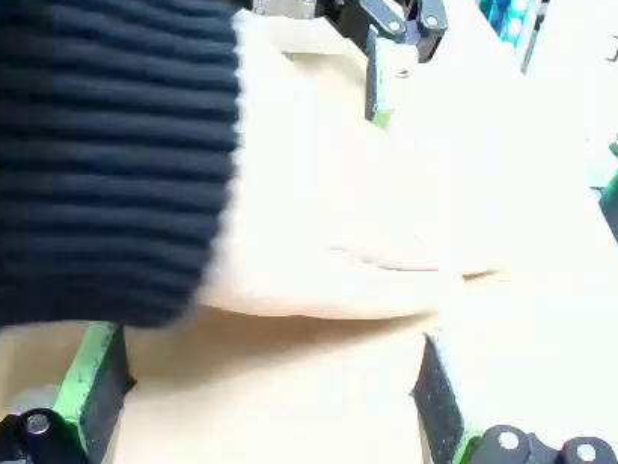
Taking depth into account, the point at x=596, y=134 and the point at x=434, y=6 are 18.2 inches apart.
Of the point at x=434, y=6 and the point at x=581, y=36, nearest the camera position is the point at x=434, y=6.
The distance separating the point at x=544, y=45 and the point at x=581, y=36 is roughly 2.4 inches.
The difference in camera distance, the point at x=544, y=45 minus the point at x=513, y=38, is -54.7 inches.
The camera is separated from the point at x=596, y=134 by 23.7 inches.
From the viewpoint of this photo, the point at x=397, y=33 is 9.0 inches away.
